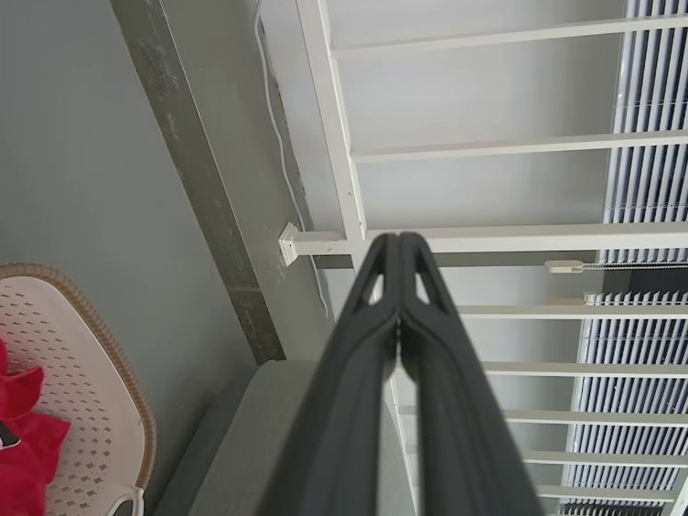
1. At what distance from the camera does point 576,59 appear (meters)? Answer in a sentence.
The range from the camera to point 576,59 is 0.832 m.
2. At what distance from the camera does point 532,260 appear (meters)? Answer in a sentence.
The range from the camera to point 532,260 is 1.029 m.
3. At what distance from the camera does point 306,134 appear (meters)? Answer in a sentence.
The range from the camera to point 306,134 is 1.027 m.
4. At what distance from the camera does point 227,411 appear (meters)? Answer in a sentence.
The range from the camera to point 227,411 is 0.732 m.
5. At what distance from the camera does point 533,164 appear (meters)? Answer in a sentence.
The range from the camera to point 533,164 is 0.982 m.
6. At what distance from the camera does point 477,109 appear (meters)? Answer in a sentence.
The range from the camera to point 477,109 is 0.938 m.
